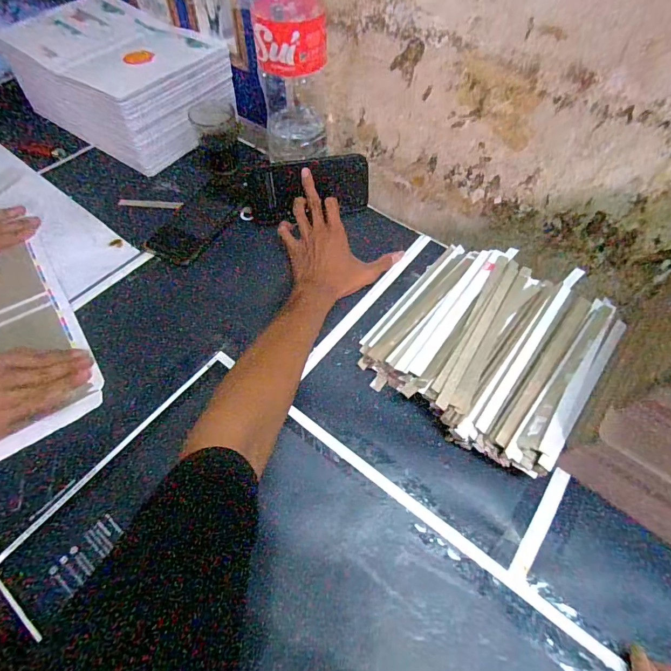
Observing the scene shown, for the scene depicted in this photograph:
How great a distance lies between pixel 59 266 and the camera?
0.54 meters

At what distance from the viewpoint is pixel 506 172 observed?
1.727ft

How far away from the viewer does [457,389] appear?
16.09 inches

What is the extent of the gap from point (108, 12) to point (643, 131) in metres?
0.82

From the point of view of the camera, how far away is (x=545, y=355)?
16.87 inches

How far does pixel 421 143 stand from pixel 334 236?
19.2 cm

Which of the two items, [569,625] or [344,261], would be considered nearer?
[569,625]

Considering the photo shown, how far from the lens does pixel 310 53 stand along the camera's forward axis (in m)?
0.46

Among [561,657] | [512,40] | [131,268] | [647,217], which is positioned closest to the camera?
[561,657]

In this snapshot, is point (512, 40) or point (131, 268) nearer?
point (512, 40)

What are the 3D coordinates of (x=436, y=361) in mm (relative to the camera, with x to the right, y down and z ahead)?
(108, 27, 428)

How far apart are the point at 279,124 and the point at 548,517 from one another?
1.844 ft

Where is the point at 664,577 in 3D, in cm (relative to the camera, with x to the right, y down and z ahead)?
(29.1, 21.3, 36.0)

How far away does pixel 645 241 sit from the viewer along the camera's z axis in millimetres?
485

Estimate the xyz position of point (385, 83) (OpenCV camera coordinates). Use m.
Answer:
(0.068, -0.337, 0.534)

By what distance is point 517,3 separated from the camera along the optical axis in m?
0.40

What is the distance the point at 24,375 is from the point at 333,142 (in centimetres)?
52.7

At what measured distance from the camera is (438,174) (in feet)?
1.92

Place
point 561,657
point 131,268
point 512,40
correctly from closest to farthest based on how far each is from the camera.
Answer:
1. point 561,657
2. point 512,40
3. point 131,268

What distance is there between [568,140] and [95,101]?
631 mm

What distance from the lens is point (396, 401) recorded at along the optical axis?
45.2 cm

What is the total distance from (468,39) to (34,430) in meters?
0.63

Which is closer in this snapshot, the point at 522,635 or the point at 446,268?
the point at 522,635
